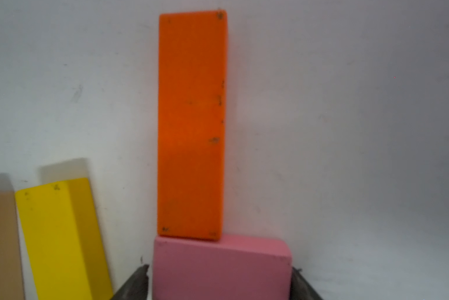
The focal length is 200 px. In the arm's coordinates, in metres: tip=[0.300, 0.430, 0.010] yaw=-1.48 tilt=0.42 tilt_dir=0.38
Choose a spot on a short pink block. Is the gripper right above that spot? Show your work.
Short pink block: at (220, 277)
Spot straight below the gripper: (219, 280)
Offset right in the picture: about 0.002 m
Offset up in the picture: about 0.009 m
Picture right, in the arm's axes = (cos(yaw), sin(yaw)) = (cos(-1.48), sin(-1.48)) = (0.091, -0.996)
Picture up, in the arm's axes = (-sin(yaw), cos(yaw)) = (0.996, 0.091)
Move = offset right * picture right + offset up * picture up = 0.002 * (0.091, -0.996) + 0.009 * (0.996, 0.091) = (0.009, -0.001) m
New position = tip + move = (0.300, 0.430) + (0.009, -0.001) = (0.309, 0.429) m
Distance to move = sqrt(0.009^2 + (-0.001)^2) = 0.009 m
Lined up (within 0.02 m)? 0.009 < 0.02, so yes
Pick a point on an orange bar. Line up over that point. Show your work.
Orange bar: at (190, 125)
Spot straight below the gripper: (219, 280)
Offset right in the picture: about -0.011 m
Offset up in the picture: about 0.067 m
Picture right, in the arm's axes = (cos(yaw), sin(yaw)) = (cos(-1.48), sin(-1.48)) = (0.091, -0.996)
Picture up, in the arm's axes = (-sin(yaw), cos(yaw)) = (0.996, 0.091)
Move = offset right * picture right + offset up * picture up = -0.011 * (0.091, -0.996) + 0.067 * (0.996, 0.091) = (0.066, 0.017) m
New position = tip + move = (0.300, 0.430) + (0.066, 0.017) = (0.366, 0.447) m
Distance to move = sqrt(0.066^2 + 0.017^2) = 0.068 m
Lined up before moving (within 0.02 m)? 0.068 >= 0.02, so no
